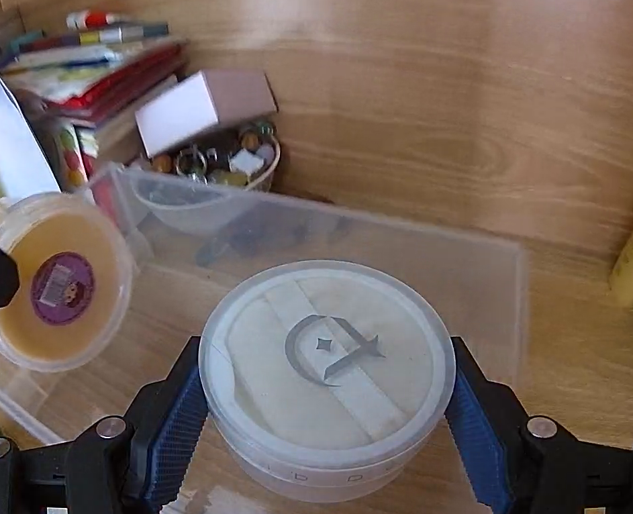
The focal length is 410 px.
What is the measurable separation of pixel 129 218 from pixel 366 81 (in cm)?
18.7

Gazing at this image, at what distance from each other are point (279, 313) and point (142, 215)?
192mm

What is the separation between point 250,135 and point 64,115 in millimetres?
131

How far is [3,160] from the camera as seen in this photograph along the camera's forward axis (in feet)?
0.876

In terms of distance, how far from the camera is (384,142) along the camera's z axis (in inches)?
10.93

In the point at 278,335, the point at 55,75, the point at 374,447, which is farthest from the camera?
the point at 55,75

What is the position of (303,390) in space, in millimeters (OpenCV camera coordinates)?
(-3, 31, 93)

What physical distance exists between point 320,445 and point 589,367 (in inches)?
7.94

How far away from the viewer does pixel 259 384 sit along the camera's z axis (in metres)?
0.094

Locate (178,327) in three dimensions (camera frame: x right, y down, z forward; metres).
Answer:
(-0.085, 0.044, 0.243)

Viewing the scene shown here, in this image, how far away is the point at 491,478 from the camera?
0.219 feet

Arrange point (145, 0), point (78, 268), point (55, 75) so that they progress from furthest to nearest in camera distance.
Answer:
point (145, 0), point (55, 75), point (78, 268)

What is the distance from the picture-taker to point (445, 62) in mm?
224

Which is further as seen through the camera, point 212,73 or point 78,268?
point 212,73

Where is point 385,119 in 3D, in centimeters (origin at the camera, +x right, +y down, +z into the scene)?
(4.7, -9.2, 26.6)

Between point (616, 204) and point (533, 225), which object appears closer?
point (616, 204)

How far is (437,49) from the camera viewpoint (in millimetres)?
221

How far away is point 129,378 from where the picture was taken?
8.50 inches

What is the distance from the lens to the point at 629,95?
183 millimetres

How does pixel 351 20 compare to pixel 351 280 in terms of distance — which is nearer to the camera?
pixel 351 280

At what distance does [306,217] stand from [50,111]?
18.3cm

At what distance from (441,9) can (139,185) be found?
0.212 metres

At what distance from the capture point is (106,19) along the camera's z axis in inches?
10.21
